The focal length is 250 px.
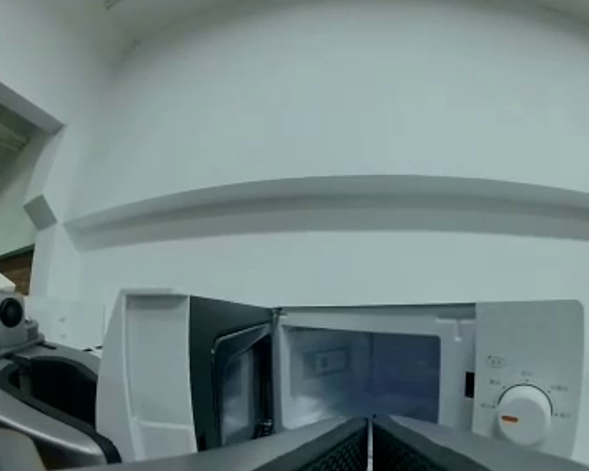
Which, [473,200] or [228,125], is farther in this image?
[228,125]

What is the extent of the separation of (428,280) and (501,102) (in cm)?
85.3

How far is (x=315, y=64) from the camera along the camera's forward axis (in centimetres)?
115.5

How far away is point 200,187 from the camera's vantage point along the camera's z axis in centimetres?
110.5

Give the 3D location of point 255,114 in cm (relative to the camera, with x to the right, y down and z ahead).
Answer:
(-18.8, -53.7, 114.6)

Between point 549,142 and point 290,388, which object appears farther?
point 549,142

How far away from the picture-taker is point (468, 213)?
85.3 cm

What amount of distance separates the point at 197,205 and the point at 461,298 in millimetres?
1231

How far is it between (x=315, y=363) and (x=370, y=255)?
576 mm

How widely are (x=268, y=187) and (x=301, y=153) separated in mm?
183

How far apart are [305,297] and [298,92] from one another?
0.886m

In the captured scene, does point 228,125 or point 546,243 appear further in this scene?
point 228,125

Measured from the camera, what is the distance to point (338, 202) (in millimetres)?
1045

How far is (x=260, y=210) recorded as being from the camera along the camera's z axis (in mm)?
1154

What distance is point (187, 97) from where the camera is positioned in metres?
1.370

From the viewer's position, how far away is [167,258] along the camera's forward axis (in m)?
1.263

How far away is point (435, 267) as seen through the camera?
835 mm

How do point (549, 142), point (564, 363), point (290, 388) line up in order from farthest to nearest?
1. point (549, 142)
2. point (290, 388)
3. point (564, 363)

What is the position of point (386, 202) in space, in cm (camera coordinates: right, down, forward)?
(36.1, -14.4, 97.7)

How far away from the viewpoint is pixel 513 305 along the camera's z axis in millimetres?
126

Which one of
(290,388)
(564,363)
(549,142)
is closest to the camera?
(564,363)

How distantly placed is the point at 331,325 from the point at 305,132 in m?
0.889

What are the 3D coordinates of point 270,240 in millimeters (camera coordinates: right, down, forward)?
(-101, 20, 1092)
